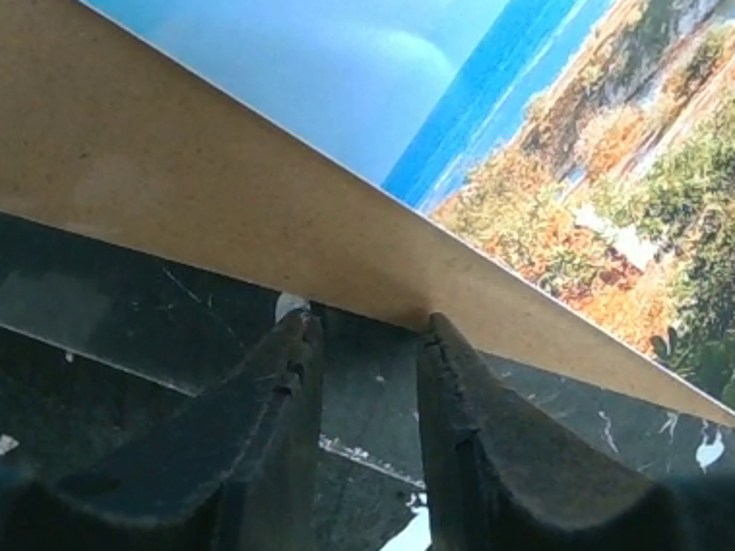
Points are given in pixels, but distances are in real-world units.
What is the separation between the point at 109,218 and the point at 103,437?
44 millimetres

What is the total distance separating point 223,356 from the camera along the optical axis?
0.152 meters

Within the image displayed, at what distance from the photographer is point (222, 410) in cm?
9.8

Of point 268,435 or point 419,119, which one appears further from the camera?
point 419,119

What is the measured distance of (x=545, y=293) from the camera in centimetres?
14.9

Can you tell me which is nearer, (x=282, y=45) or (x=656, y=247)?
(x=282, y=45)

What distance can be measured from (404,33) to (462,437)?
0.065m

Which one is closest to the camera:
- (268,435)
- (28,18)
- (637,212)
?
(268,435)

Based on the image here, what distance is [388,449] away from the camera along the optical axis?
16.5 centimetres

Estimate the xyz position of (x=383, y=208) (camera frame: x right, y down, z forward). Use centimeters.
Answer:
(0.3, -1.1, 14.0)

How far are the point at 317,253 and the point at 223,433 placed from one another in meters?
0.057

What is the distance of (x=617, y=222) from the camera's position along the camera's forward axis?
144mm

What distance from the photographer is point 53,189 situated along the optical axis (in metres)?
0.134

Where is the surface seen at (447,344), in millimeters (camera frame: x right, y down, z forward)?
(12, 10, 124)

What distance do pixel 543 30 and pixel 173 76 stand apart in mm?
58

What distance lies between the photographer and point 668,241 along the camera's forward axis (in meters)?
0.147

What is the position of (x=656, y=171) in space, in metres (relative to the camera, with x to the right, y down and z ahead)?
(0.049, -0.018, 0.141)

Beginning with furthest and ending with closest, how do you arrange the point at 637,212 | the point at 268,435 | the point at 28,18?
the point at 637,212 > the point at 28,18 > the point at 268,435

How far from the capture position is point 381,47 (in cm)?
12.7

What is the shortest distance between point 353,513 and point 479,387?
0.248 feet

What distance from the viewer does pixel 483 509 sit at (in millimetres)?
71

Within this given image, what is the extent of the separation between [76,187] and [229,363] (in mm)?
41

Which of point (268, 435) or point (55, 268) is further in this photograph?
point (55, 268)
